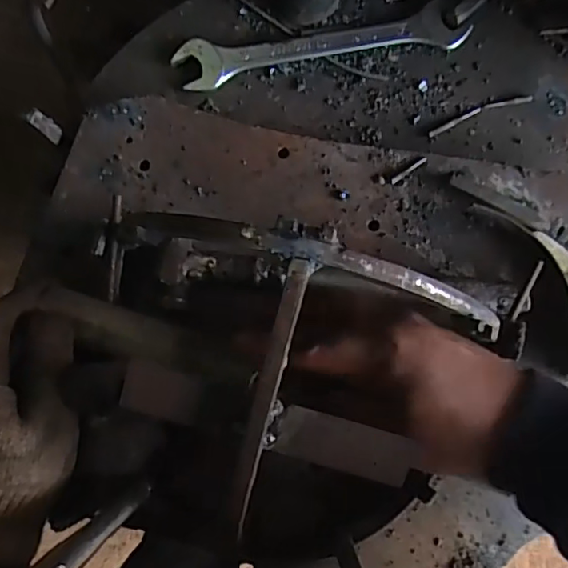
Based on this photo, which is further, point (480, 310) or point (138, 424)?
point (138, 424)

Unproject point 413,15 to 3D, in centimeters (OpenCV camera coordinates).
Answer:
(9.5, -19.7, 41.2)

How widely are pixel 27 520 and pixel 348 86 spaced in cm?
34.9

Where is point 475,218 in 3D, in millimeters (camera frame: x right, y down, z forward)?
(129, -44, 376)

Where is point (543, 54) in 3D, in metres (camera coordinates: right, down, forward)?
(0.193, -0.171, 0.416)

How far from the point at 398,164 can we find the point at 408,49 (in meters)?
0.096

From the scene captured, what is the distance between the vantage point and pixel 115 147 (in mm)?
389

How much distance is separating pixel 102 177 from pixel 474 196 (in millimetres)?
251

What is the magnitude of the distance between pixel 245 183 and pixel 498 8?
0.238m

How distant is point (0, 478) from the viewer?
0.948 ft

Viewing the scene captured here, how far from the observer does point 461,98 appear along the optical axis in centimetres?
40.9

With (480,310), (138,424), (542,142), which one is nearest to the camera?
(480,310)

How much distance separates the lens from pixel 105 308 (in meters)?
0.328

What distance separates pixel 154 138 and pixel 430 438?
266 mm

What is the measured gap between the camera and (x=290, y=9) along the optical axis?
16.06 inches

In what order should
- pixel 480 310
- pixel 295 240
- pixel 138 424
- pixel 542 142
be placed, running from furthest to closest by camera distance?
pixel 542 142
pixel 138 424
pixel 480 310
pixel 295 240

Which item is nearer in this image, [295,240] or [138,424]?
[295,240]

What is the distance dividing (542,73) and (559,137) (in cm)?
4.9

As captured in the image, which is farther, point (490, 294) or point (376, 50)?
point (376, 50)

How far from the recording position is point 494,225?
37.5 centimetres

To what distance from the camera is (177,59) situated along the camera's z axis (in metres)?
0.411

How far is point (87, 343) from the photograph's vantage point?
0.323 meters

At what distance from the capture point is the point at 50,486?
31.2cm
